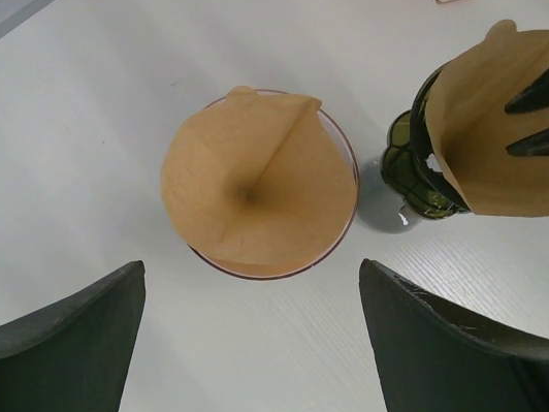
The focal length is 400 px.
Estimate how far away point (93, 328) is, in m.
0.10
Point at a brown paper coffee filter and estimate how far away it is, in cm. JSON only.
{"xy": [470, 125], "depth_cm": 29.1}
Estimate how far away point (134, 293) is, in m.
0.14
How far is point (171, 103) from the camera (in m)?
0.47
